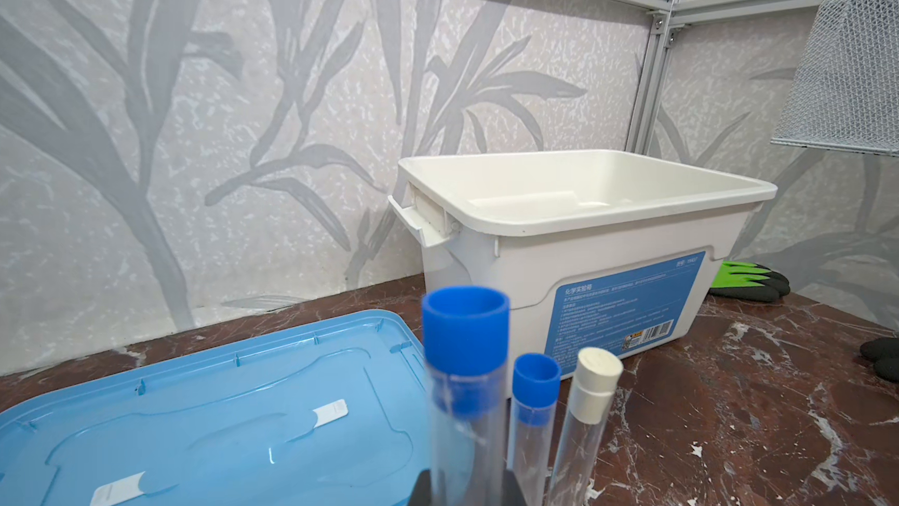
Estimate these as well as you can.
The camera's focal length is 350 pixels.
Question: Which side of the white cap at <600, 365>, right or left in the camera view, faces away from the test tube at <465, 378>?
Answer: Right

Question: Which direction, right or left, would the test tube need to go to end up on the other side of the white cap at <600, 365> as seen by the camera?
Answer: Right

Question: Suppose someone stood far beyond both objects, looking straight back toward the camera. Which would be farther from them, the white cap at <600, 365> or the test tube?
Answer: The test tube

